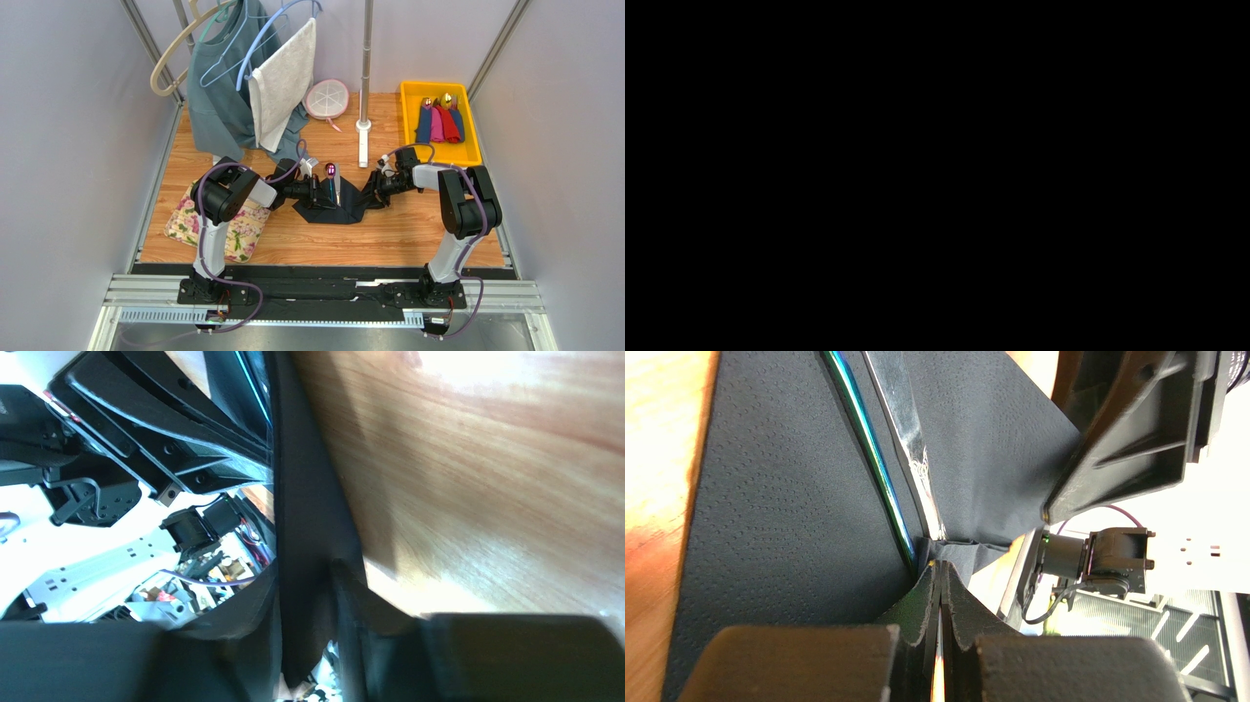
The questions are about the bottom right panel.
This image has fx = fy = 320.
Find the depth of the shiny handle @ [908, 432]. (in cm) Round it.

11 cm

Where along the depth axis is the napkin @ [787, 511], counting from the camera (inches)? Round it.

3 in

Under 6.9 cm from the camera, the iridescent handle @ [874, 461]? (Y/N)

N

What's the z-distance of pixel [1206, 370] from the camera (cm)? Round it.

15 cm

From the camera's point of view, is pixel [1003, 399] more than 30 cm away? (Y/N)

N

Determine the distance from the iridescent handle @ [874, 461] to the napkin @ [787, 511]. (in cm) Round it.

3 cm

